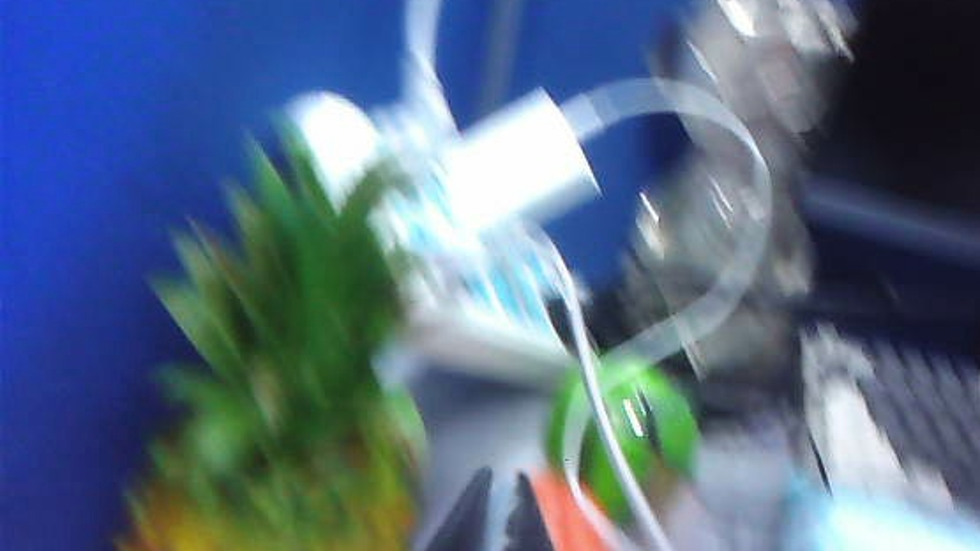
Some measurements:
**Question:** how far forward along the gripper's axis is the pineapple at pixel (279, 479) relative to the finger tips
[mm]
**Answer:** 110 mm

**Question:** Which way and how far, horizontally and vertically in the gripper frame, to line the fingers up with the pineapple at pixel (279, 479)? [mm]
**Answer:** 88 mm left, 134 mm down

